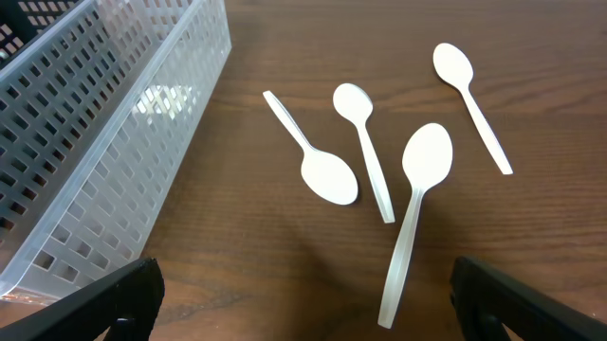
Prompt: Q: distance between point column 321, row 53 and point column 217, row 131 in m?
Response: ~0.162 m

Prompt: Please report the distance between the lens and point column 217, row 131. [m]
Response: ~0.298 m

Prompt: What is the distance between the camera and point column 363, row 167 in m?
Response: ~0.259 m

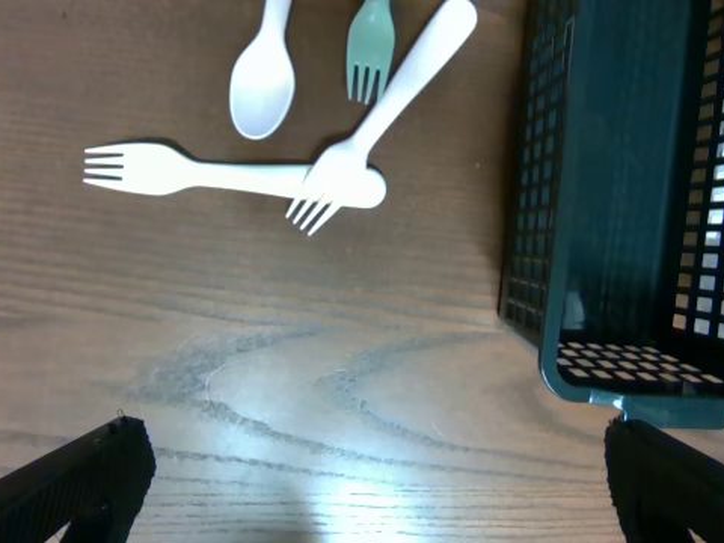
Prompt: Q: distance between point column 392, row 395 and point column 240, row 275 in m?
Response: ~0.113 m

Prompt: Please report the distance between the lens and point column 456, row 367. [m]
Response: ~0.294 m

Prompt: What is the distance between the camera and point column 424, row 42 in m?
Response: ~0.271 m

